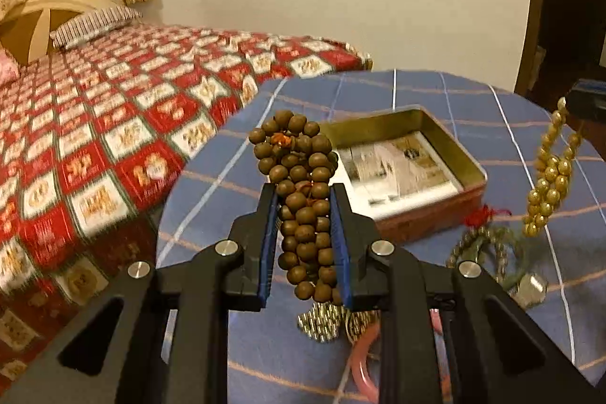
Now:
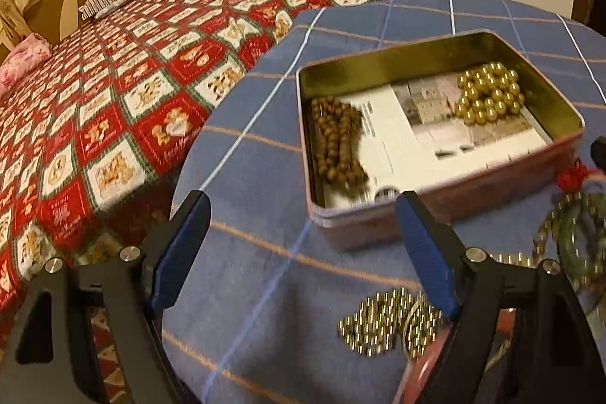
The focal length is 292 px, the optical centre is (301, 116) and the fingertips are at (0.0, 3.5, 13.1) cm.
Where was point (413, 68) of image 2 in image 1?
[355, 136]
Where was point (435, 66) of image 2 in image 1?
[373, 135]
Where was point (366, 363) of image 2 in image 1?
[321, 346]
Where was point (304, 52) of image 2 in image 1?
[267, 117]
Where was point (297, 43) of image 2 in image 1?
[261, 109]
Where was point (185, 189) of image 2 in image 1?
[170, 222]
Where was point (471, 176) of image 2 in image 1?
[393, 215]
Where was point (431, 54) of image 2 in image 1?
[370, 126]
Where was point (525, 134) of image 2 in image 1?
[442, 185]
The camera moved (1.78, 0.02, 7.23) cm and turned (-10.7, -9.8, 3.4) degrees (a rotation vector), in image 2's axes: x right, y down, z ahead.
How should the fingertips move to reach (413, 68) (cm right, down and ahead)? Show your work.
Match in image 1: (355, 136)
Lens distortion: small
Without the rotation = (355, 136) rotated by (10.7, 9.8, -3.4) degrees = (409, 76)
Disparity in y = 76 − 68 = 8 px, too small to triangulate
Estimated depth ≈ 26.8 cm
Right of the camera ≈ 11.0 cm
Down from the camera ≈ -4.7 cm
From the fingertips = (right, down, depth) − fingertips = (11.0, -4.7, 26.8) − (0.0, 3.5, 13.1) = (11.0, -8.2, 13.7) cm
Would the fingertips close on that exact spot? no
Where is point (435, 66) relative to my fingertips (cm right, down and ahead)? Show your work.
Match in image 1: (373, 135)
Lens distortion: too large to triangulate
Estimated depth ≈ 26.7 cm
Right of the camera ≈ 13.4 cm
Down from the camera ≈ -5.0 cm
From the fingertips = (right, down, depth) − fingertips = (13.4, -5.0, 26.7) − (0.0, 3.5, 13.1) = (13.4, -8.5, 13.6) cm
Would the fingertips close on that exact spot? no
